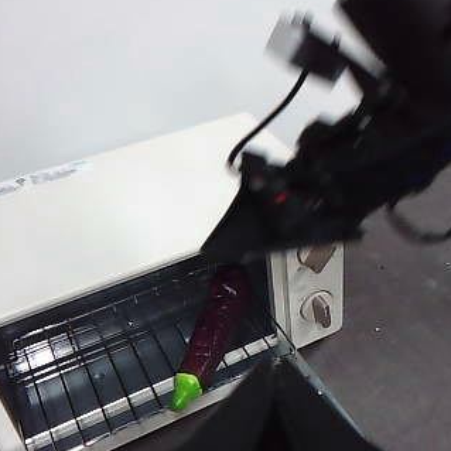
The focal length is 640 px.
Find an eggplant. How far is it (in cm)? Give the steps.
Pixel: (214, 337)
Edges: (192, 332), (226, 345)
Size in the image = √((226 − 192)² + (345 − 332)²) = 36 px
Actual size ≈ 3.4 cm
Distance = focal length × actual size ÷ size in the image = 640 × 3.4 ÷ 36 = 60.4 cm
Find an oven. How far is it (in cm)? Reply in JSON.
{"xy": [53, 224], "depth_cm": 57.2}
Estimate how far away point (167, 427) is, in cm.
63.3
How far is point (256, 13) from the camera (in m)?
0.859
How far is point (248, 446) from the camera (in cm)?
9.3
